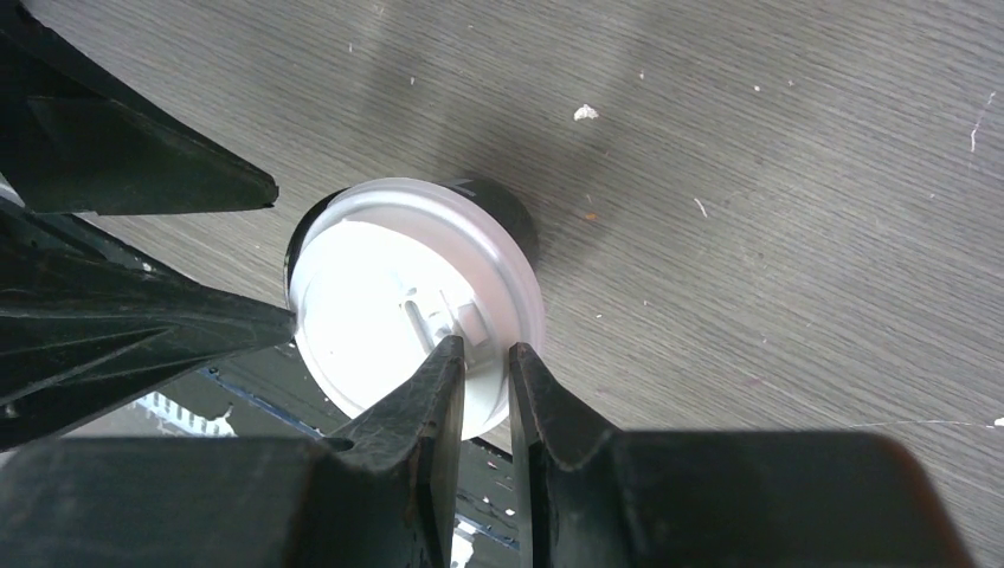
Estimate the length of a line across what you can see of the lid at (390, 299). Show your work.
Actual span ≈ 8.1 cm
Opposite edges: (290, 281), (543, 328)
Apparent span = √((543 − 290)² + (328 − 281)²) = 257 px
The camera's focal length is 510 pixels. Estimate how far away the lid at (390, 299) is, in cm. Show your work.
Depth = focal length × actual span / apparent span = 510 × 8.1 / 257 = 16.1 cm
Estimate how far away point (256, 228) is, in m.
0.30
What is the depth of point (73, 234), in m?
0.34
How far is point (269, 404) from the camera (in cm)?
34.9
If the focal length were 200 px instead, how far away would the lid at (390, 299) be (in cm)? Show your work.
Depth = focal length × actual span / apparent span = 200 × 8.1 / 257 = 6.3 cm
